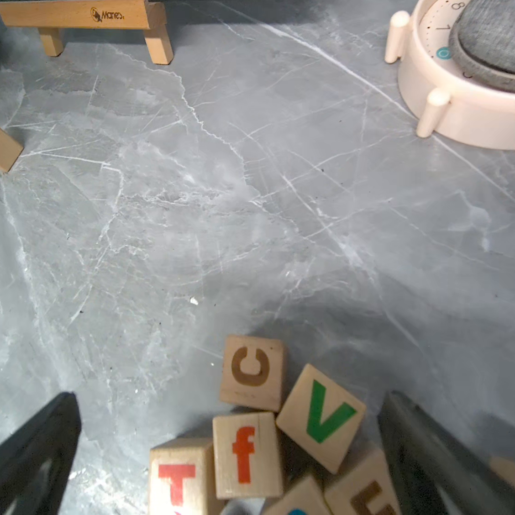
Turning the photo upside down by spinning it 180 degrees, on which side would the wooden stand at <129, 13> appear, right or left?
Right
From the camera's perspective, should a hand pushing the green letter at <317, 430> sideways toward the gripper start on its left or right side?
Right
